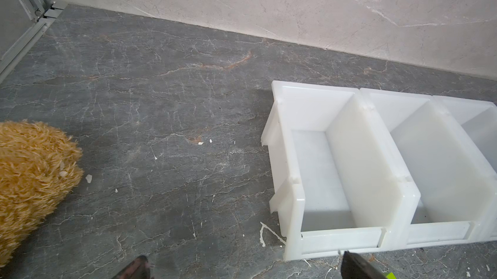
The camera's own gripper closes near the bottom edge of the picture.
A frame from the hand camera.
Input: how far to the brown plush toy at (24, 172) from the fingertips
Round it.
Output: 17 cm
